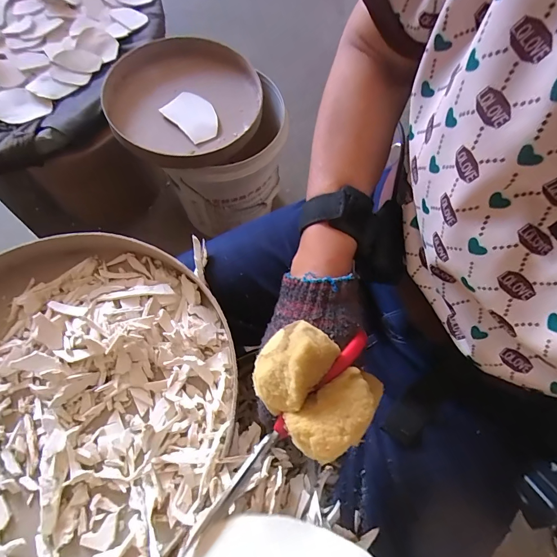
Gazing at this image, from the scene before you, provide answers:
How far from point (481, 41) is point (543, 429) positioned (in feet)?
1.062

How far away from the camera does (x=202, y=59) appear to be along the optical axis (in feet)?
2.208

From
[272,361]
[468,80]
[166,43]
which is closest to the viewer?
[468,80]

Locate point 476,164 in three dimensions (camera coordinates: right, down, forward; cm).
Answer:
(10.2, -5.9, 18.4)

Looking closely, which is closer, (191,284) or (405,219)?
(405,219)

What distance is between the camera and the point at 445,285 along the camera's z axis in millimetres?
250

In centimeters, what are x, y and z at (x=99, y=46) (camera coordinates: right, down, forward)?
(-37.5, -48.6, 72.2)

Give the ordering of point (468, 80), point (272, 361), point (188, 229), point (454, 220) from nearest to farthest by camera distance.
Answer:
point (468, 80) → point (454, 220) → point (272, 361) → point (188, 229)

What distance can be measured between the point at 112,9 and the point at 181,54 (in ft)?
0.889

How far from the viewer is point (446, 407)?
35.2 cm

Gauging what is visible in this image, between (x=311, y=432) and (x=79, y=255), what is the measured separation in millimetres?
317

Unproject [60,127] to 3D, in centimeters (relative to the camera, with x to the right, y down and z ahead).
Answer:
(-42.4, -29.4, 67.5)

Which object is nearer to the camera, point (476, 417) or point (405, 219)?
point (405, 219)

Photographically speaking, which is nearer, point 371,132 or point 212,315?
point 371,132

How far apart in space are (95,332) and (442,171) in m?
0.314

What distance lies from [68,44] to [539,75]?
3.048 feet

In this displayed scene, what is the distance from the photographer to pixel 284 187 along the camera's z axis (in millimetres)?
988

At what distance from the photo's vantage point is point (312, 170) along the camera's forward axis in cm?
28.7

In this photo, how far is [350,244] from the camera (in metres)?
0.272

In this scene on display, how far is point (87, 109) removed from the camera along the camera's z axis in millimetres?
675

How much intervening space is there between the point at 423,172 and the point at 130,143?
0.556 metres

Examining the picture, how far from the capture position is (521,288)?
0.199 metres

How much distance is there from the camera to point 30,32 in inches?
28.81
